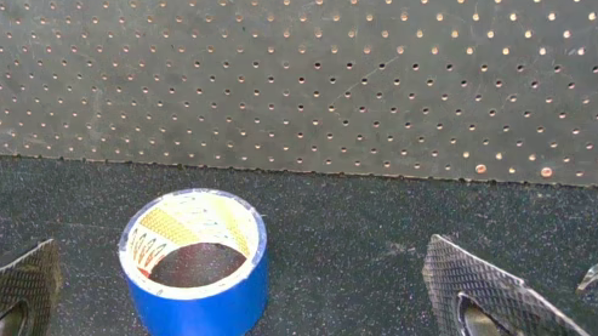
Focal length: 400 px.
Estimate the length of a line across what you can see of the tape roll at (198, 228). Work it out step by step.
Actual size: about 8.6 cm
Opposite edges: (120, 262), (267, 262)
Apparent size = 267 - 120 = 147 px
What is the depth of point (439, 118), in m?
0.33
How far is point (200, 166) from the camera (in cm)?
38.9
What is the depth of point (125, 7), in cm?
33.7
